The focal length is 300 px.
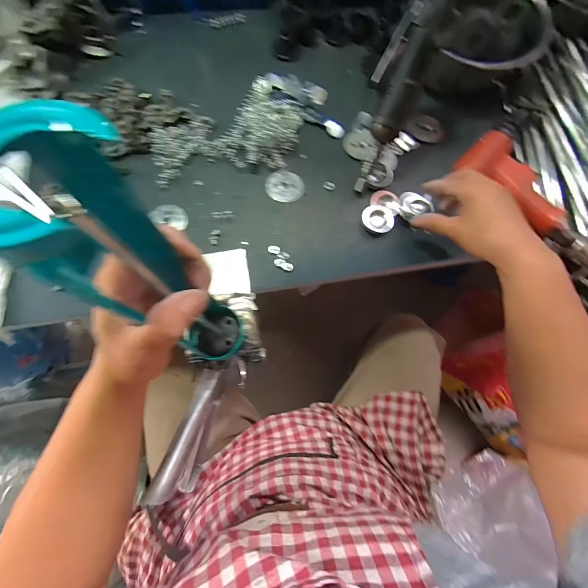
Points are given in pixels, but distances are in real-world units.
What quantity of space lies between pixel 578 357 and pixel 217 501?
0.395 metres

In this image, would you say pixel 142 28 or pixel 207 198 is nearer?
pixel 207 198

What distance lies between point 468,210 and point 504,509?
60.0 centimetres

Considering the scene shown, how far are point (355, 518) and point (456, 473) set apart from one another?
510 millimetres

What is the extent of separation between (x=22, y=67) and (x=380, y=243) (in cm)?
54.4

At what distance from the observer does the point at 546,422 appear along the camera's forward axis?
0.270 metres

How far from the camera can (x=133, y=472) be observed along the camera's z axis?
244mm

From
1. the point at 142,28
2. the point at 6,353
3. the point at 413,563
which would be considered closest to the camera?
the point at 413,563

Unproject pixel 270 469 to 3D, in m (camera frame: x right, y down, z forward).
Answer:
(-0.028, 0.210, 0.358)

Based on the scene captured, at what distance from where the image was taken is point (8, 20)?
1.287 ft

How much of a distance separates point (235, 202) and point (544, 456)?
0.425m

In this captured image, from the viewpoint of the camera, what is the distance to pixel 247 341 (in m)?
0.319

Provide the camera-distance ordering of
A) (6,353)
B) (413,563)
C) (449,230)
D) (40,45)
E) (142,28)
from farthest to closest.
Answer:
(6,353)
(142,28)
(40,45)
(449,230)
(413,563)

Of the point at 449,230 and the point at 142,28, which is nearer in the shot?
the point at 449,230

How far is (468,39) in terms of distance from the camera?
424mm

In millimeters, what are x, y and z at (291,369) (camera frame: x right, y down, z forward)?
(-7, 224, 889)

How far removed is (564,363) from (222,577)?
12.64 inches

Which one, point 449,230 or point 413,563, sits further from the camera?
point 449,230

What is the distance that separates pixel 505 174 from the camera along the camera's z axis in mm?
381

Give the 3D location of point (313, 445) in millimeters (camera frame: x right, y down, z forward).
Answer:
(27, 208, 411)

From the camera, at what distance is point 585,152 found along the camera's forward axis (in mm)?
413

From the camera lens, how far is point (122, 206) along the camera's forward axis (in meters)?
0.135

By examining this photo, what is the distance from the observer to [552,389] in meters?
0.267
